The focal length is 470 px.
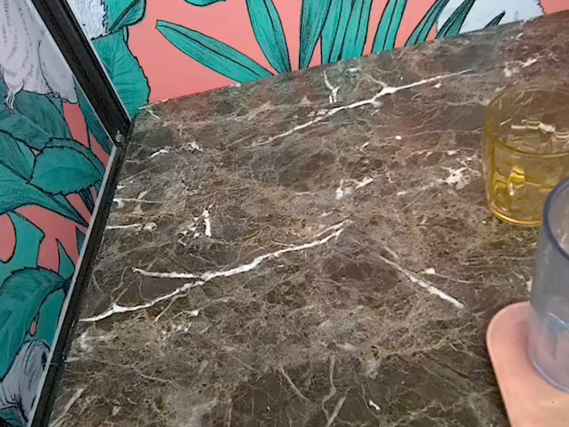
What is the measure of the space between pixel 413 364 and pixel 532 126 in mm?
285

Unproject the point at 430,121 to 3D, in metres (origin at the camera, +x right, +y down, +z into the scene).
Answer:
(0.163, -0.096, 0.552)

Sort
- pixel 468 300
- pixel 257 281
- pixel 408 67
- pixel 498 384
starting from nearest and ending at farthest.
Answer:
pixel 498 384 < pixel 468 300 < pixel 257 281 < pixel 408 67

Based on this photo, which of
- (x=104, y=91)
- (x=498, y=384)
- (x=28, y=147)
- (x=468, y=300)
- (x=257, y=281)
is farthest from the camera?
(x=104, y=91)

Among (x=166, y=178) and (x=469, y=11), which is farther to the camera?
(x=469, y=11)

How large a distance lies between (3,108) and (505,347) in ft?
1.74

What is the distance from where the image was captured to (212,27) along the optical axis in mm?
642

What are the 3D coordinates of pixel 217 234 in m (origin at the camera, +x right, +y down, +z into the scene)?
(-0.074, 0.022, 0.511)

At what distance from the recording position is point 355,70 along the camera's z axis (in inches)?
25.49

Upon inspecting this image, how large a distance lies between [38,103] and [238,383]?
1.330 feet

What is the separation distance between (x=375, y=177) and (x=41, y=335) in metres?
0.40

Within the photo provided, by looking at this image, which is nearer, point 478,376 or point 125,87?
point 478,376

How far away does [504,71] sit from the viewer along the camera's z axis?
0.58 m

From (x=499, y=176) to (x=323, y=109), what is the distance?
0.842 ft

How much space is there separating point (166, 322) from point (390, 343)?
21.0 cm

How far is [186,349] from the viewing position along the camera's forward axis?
42.9 cm

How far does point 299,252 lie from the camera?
0.47 m

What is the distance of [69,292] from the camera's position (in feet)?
1.86

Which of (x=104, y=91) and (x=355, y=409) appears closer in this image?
(x=355, y=409)

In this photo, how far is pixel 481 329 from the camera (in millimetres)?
386

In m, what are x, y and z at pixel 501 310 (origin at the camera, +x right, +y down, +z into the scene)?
(0.169, 0.072, 0.382)

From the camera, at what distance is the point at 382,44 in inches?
26.30

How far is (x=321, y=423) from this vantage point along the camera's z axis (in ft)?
1.19
